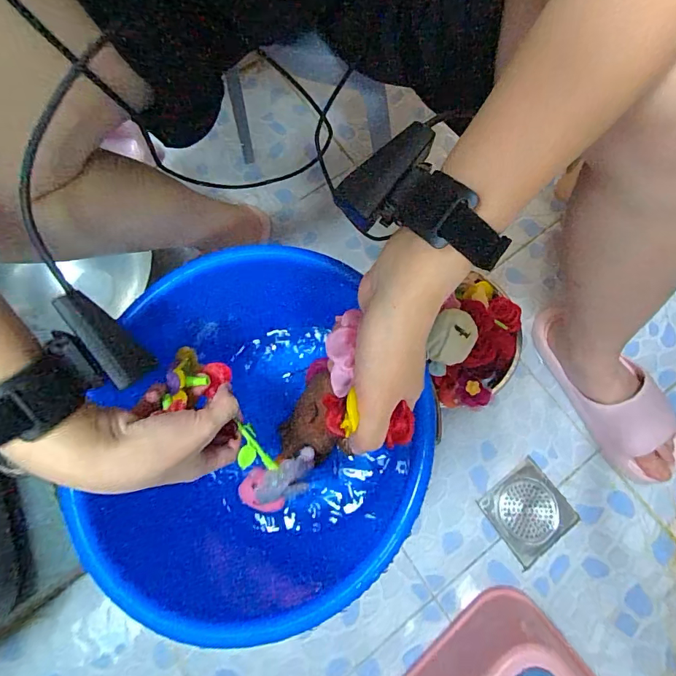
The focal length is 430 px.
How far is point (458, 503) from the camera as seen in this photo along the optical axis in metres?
0.604

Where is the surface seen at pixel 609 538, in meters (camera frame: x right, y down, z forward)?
(0.373, 0.268, 0.575)

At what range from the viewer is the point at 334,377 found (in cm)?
28.9

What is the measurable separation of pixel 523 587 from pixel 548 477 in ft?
0.464

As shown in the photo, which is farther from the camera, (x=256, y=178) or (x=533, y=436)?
(x=256, y=178)

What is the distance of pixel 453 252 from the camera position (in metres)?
0.217

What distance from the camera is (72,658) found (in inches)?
25.49

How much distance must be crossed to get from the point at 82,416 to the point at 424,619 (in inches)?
20.42

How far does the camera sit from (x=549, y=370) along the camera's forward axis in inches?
24.32

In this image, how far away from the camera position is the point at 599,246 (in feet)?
1.077

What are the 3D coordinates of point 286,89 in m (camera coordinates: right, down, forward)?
(-0.092, -0.474, 0.768)

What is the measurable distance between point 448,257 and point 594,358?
0.373 m

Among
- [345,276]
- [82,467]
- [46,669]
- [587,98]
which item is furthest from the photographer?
[46,669]

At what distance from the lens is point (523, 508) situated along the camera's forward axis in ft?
1.959

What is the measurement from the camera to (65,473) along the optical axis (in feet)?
0.864

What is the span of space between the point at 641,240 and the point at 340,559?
34.6cm

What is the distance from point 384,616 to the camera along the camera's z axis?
23.91 inches

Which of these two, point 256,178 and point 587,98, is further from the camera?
point 256,178

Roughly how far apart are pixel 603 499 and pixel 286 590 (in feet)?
1.502

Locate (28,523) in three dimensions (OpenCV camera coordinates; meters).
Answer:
(-0.376, 0.221, 0.618)

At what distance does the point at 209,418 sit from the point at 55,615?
54.2cm

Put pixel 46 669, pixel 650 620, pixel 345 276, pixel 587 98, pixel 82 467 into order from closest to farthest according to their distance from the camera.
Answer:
pixel 587 98, pixel 82 467, pixel 345 276, pixel 650 620, pixel 46 669

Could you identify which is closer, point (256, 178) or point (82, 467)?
point (82, 467)
